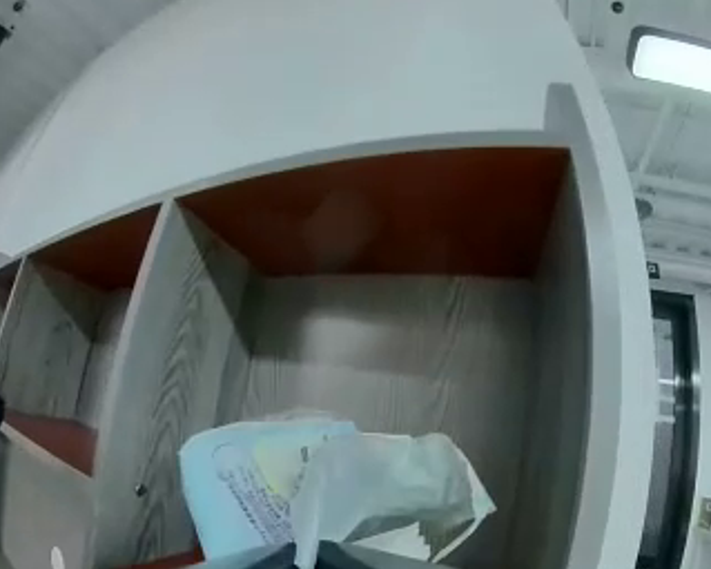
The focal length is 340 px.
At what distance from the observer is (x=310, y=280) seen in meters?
0.321

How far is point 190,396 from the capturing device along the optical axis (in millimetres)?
230

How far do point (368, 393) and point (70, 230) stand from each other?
346 millimetres

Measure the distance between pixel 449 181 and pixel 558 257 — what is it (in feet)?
0.235

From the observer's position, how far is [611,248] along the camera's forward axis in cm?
12.2

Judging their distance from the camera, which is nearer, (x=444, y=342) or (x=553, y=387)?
(x=553, y=387)

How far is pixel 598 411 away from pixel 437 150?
13.6 centimetres

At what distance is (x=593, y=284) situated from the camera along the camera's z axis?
4.70 inches

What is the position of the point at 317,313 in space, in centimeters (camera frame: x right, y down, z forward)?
(-3.4, 2.5, 30.4)

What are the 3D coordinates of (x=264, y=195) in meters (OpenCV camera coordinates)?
(-0.059, -0.060, 0.222)

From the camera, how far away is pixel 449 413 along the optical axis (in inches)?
9.15

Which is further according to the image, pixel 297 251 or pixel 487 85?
pixel 487 85

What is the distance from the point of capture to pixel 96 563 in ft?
0.417

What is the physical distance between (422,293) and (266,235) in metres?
0.134

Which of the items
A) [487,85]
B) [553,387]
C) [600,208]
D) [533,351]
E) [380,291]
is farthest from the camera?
[487,85]

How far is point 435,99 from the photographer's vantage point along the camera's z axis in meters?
0.384

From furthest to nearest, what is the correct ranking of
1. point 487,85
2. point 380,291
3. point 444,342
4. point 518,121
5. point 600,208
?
point 487,85
point 518,121
point 380,291
point 444,342
point 600,208

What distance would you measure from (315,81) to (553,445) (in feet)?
1.701

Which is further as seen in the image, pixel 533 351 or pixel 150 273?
pixel 533 351

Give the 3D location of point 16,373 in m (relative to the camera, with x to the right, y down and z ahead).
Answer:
(-0.430, 0.084, 0.298)

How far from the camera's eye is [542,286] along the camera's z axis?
0.724ft

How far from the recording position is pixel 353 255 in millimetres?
279

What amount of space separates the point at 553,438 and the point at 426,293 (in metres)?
0.159
